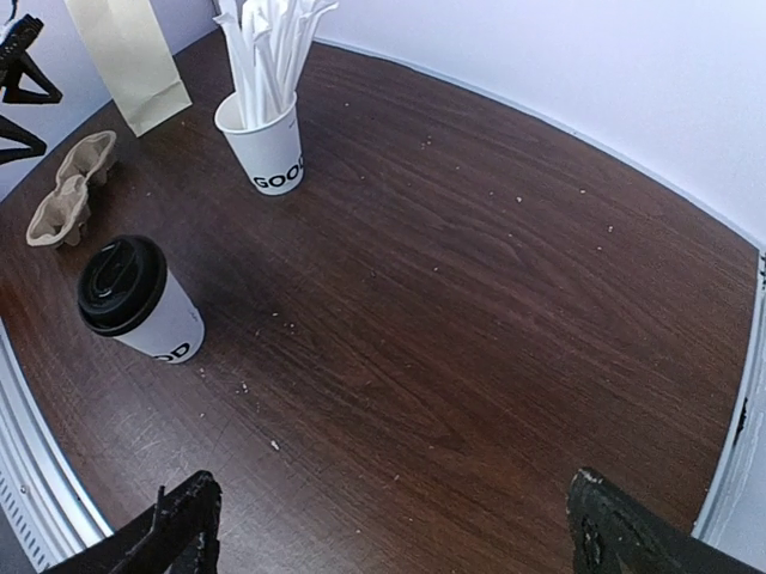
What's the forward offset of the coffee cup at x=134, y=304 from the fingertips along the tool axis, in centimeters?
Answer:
17.2 cm
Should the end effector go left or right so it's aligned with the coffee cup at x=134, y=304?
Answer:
left
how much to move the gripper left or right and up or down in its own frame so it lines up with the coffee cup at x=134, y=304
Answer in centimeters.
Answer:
19.2 cm to the left and 3.2 cm down
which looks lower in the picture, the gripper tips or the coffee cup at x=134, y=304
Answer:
the gripper tips
